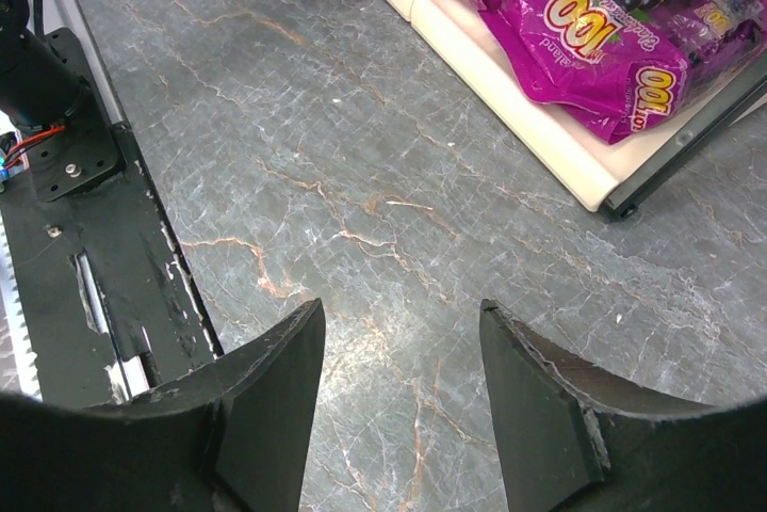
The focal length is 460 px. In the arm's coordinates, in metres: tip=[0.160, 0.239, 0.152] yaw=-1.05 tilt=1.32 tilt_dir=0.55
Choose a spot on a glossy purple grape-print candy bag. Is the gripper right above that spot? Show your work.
Glossy purple grape-print candy bag: at (622, 59)
Going straight down, the gripper lands at: (431, 384)
Error right in the image ≈ 0.125 m
Error up in the image ≈ 0.176 m
Image right, in the arm's axes = (cos(yaw), sin(yaw)) = (cos(-1.05), sin(-1.05)) = (0.498, -0.867)
Image up, in the arm's axes = (-sin(yaw), cos(yaw)) = (0.867, 0.498)
Move = error right * image right + error up * image up = 0.125 * (0.498, -0.867) + 0.176 * (0.867, 0.498) = (0.215, -0.021) m
Target = tip + move = (0.160, 0.239) + (0.215, -0.021) = (0.375, 0.218) m
Distance to move = sqrt(0.215^2 + (-0.021)^2) = 0.216 m
Lined up (within 0.02 m)? 0.216 >= 0.02, so no
